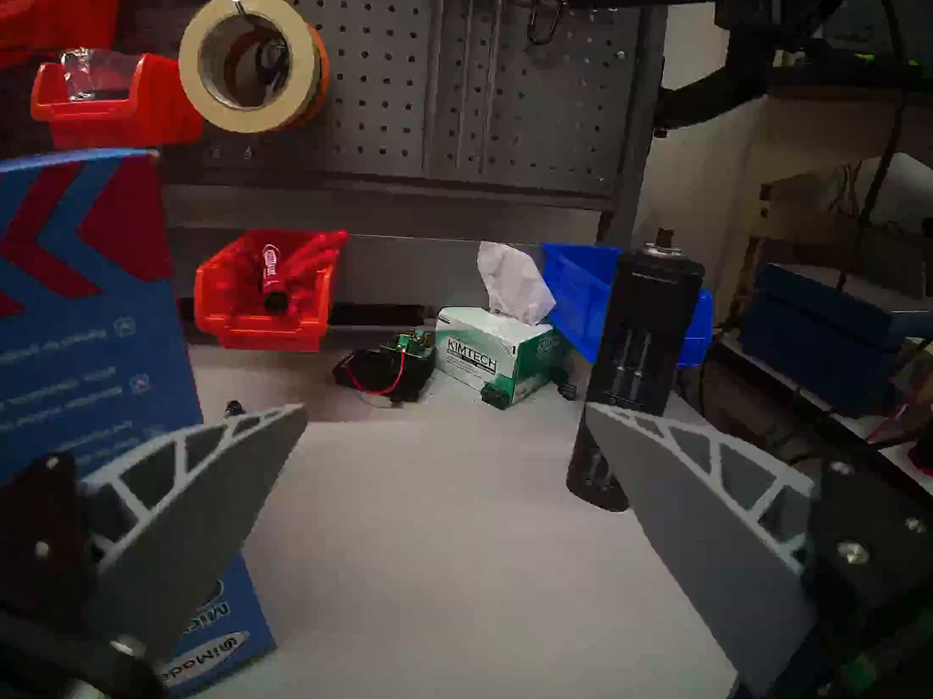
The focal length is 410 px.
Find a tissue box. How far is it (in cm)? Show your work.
Pixel: (490, 350)
Edge pixels: (436, 345), (549, 372)
Apparent size = sqrt((549 - 436)**2 + (372 - 345)**2) = 116 px
Real size ~ 13.6 cm
Depth = focal length * real size / apparent size = 410 * 13.6 / 116 = 48.1 cm
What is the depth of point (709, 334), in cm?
35.2
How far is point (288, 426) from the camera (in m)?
0.098
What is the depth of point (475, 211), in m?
0.505
